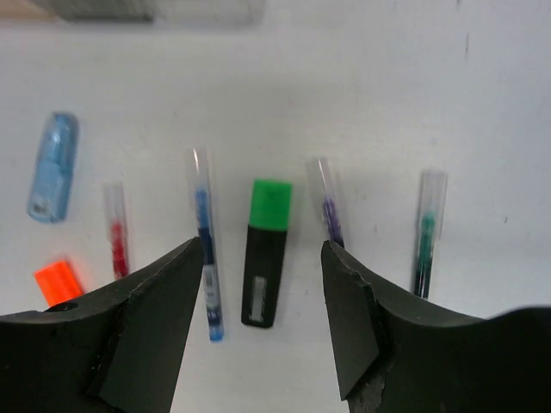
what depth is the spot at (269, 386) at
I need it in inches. approx. 10.0 in
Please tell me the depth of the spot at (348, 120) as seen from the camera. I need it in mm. approx. 227 mm
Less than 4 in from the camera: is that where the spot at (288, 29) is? no
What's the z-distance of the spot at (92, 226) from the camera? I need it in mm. approx. 266 mm
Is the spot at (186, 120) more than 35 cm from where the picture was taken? no
